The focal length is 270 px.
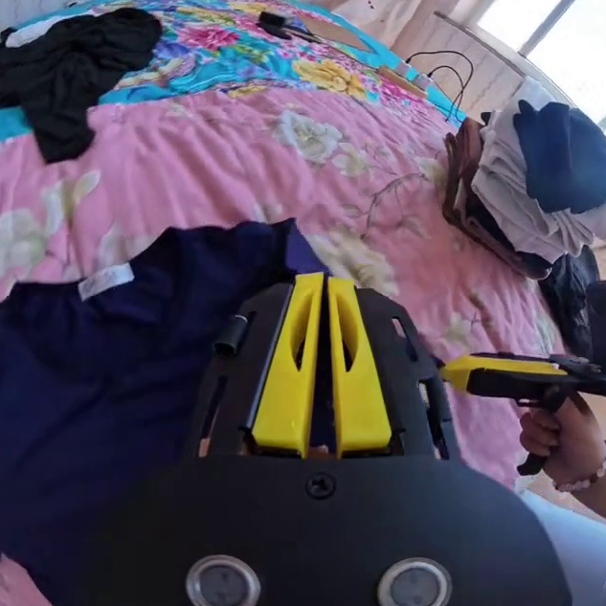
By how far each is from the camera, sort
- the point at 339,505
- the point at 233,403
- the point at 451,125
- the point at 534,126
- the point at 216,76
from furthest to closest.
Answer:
the point at 451,125, the point at 216,76, the point at 534,126, the point at 233,403, the point at 339,505

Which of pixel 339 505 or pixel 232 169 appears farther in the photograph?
pixel 232 169

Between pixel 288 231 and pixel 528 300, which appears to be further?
pixel 528 300

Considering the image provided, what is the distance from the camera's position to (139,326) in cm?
23.4

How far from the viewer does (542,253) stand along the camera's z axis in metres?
0.388

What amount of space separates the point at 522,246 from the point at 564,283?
22.2 cm

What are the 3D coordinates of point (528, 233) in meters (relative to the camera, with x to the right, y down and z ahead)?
(0.415, -0.121, 0.375)

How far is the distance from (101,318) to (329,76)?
75.9 centimetres

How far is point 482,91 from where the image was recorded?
1034 mm

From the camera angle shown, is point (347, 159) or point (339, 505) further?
point (347, 159)

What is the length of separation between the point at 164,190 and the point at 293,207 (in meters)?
0.164

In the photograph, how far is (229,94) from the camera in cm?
40.9

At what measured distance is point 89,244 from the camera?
0.239 meters

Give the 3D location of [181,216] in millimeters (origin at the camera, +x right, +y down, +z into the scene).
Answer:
(-141, -95, 283)

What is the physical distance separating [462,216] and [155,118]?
57.5 centimetres

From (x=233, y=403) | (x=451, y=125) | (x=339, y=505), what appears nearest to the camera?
(x=339, y=505)

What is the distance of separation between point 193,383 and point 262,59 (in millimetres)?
705

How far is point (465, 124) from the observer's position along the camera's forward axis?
47.0cm

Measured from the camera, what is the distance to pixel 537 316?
1.448 feet

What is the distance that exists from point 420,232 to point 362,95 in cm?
47.4

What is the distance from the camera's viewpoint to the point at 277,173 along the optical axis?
34.4cm

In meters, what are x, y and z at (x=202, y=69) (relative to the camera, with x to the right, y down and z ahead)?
(-0.235, -0.493, 0.426)

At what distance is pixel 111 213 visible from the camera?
25.4 cm
